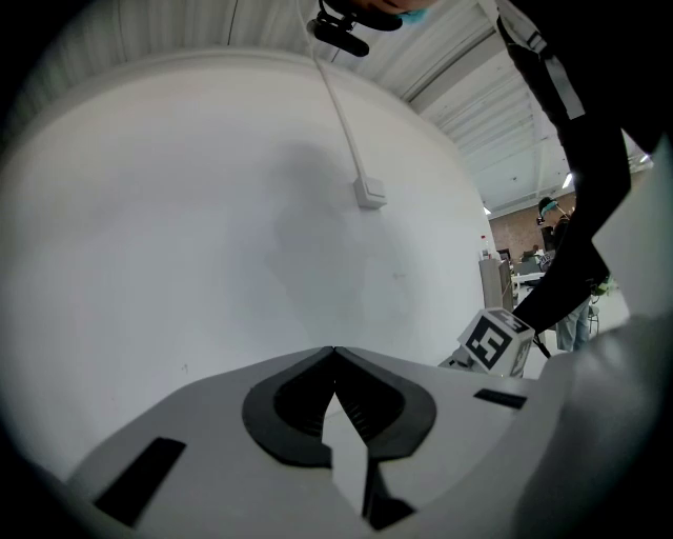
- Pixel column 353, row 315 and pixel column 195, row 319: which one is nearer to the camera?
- It's pixel column 195, row 319.
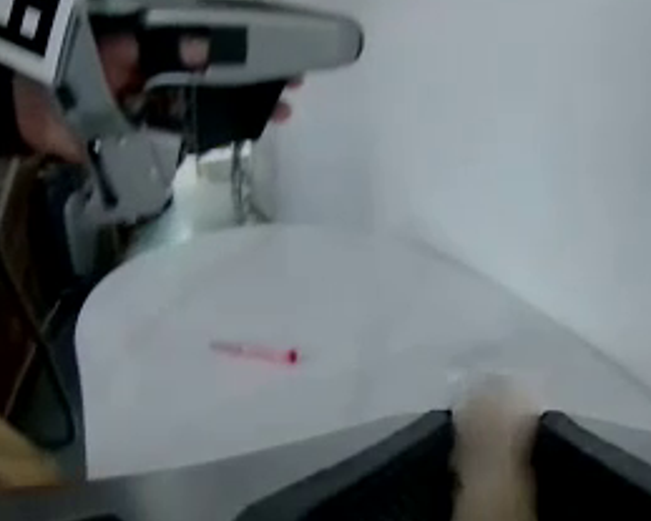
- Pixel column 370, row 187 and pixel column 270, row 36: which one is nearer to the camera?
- It's pixel column 270, row 36.
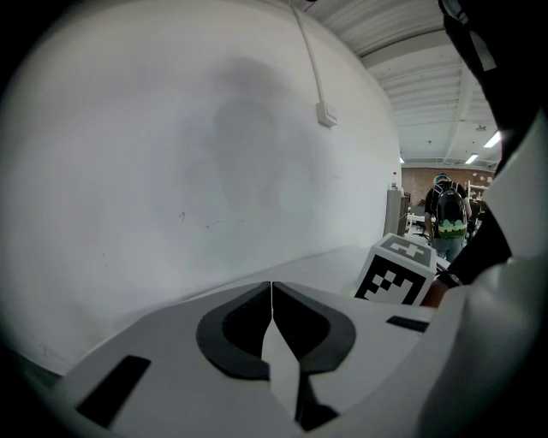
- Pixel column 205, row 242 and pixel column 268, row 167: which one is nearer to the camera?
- It's pixel column 205, row 242.
